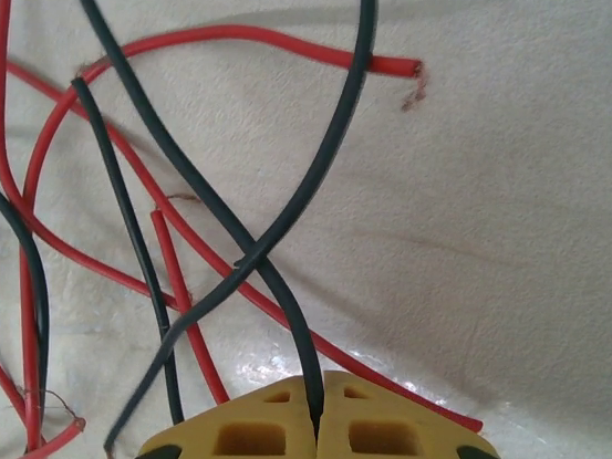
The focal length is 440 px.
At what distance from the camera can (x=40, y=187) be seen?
0.145 meters

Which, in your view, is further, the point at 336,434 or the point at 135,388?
the point at 135,388

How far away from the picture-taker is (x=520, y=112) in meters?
0.088

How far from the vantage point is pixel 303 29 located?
10.3cm

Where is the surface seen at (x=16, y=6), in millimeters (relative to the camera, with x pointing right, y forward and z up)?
(-89, 136, 69)

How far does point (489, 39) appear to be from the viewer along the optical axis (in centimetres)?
8.8

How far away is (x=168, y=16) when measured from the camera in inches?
4.59

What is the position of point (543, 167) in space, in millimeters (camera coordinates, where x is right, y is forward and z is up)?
(49, 88, 13)

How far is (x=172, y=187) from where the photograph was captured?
0.125m

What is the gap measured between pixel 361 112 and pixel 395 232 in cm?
2.9

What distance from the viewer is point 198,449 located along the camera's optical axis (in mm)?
63

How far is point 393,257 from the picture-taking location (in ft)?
0.339

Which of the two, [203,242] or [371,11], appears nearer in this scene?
[371,11]

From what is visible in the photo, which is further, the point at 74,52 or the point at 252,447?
the point at 74,52

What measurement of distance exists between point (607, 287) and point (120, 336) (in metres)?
0.136

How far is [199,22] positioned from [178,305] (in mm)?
77

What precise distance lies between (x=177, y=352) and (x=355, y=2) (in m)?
0.108
